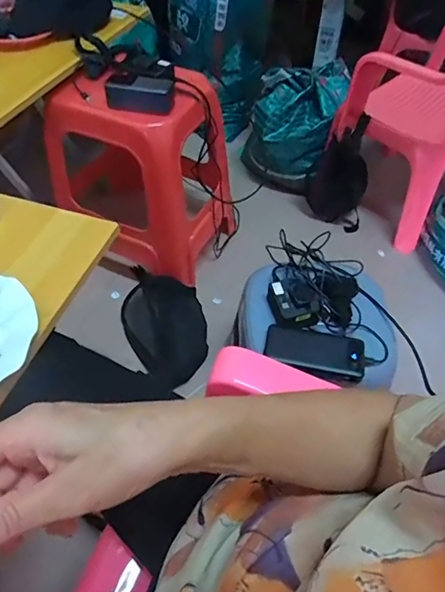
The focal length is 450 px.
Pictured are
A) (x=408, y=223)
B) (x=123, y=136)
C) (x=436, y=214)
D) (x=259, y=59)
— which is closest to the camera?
(x=123, y=136)

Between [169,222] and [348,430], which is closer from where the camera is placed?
[348,430]

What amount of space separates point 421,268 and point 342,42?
1129mm

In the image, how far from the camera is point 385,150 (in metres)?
1.160

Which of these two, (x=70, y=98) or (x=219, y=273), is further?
(x=219, y=273)

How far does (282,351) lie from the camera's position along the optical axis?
718 millimetres

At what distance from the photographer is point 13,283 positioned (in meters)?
0.531

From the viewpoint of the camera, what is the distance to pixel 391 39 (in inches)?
57.02

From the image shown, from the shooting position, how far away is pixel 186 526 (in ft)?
1.399

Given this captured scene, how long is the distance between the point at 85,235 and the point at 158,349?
480 mm

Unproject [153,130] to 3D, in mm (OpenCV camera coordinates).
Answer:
(-135, -326, 870)

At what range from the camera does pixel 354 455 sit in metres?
0.333

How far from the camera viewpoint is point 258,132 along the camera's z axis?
1267mm

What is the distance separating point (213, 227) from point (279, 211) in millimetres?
259

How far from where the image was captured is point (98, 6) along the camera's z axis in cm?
92.3

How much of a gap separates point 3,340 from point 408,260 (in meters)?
1.075

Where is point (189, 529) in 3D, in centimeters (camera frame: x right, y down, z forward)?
(-3.0, 21.7, 42.1)

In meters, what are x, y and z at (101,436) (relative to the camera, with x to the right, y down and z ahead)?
(-0.064, 0.074, 0.237)

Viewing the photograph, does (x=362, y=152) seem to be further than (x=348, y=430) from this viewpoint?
Yes

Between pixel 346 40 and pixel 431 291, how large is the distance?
116.5cm

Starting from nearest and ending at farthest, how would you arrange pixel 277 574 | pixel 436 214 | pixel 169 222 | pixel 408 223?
pixel 277 574 → pixel 169 222 → pixel 436 214 → pixel 408 223

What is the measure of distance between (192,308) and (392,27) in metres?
1.150

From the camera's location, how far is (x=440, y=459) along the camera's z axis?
0.267 meters
